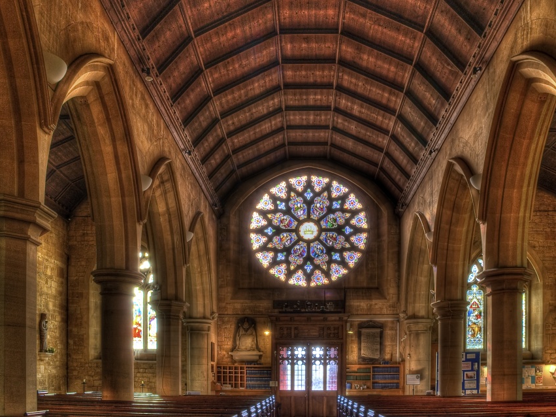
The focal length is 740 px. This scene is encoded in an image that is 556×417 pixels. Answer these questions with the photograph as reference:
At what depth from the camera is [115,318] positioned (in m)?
12.0

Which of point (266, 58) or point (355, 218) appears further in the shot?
point (355, 218)

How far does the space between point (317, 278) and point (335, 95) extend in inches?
259

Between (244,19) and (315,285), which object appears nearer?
(244,19)

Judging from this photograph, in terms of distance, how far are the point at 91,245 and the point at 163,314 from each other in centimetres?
531

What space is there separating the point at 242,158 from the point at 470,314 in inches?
319

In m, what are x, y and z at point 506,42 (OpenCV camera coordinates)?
(3.44, -2.50, 11.11)

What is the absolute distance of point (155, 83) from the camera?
13.7 metres

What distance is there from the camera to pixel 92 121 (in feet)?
37.5

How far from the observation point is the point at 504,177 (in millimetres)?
11746

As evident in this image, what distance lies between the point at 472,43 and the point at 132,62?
18.9 ft

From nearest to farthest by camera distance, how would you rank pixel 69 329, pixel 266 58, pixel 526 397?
1. pixel 526 397
2. pixel 266 58
3. pixel 69 329

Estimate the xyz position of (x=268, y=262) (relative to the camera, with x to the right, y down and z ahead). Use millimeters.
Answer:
(-306, 1687, 23297)

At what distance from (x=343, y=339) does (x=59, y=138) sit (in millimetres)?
10032

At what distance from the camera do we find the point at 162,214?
635 inches

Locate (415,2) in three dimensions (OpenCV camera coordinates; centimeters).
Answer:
(248, -372, 1338)

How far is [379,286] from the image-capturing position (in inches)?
896

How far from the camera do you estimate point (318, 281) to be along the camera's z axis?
75.8 feet

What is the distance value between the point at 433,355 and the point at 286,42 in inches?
406

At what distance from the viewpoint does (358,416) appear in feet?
36.1

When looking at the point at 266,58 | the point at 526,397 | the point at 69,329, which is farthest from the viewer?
the point at 69,329

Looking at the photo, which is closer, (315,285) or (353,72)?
(353,72)

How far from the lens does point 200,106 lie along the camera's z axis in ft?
54.9
